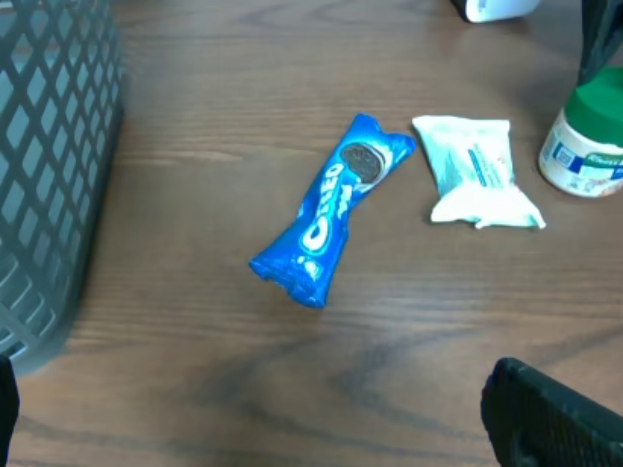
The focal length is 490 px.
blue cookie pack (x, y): (334, 209)
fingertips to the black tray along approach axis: can't see any black tray
